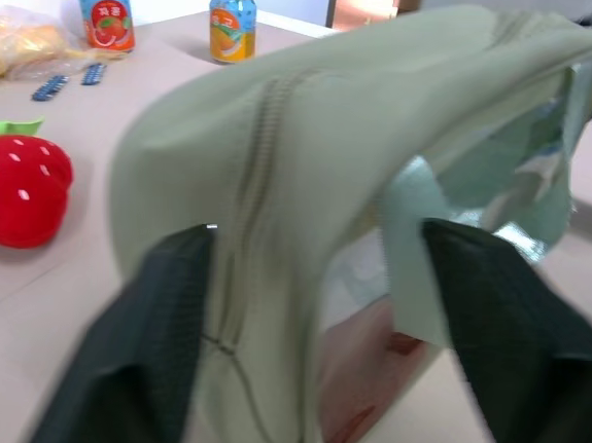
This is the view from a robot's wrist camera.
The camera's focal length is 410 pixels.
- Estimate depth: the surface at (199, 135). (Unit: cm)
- 10.5 cm
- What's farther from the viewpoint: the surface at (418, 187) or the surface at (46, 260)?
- the surface at (46, 260)
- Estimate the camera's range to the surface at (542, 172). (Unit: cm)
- 18.5 cm
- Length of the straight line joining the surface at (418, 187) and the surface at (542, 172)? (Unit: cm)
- 11.5 cm
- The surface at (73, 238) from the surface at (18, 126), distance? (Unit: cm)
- 10.1 cm
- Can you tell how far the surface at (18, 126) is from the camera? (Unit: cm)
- 28.7 cm
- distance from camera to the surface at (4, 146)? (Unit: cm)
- 25.5 cm
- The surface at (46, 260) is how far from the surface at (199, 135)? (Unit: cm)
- 20.2 cm
